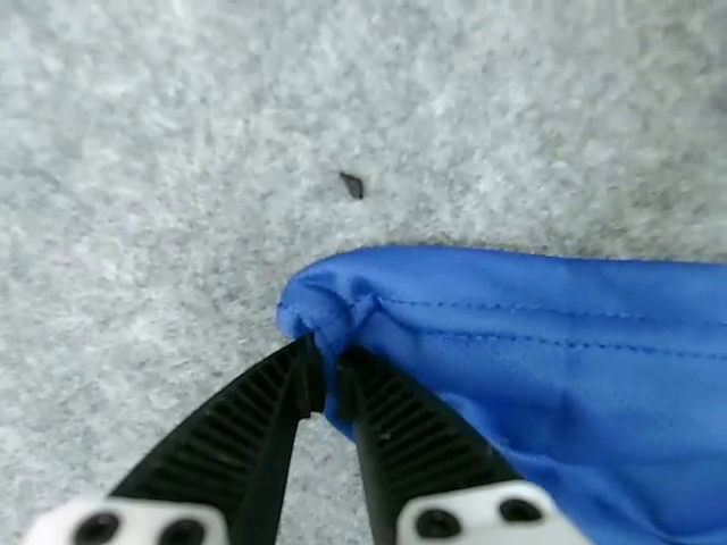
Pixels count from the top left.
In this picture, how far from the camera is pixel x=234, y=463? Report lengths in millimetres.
87 mm
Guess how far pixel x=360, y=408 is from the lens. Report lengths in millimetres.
101 mm
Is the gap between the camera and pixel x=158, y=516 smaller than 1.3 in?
No
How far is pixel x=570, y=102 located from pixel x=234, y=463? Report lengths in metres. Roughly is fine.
0.09 m
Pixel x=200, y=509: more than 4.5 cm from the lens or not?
Yes
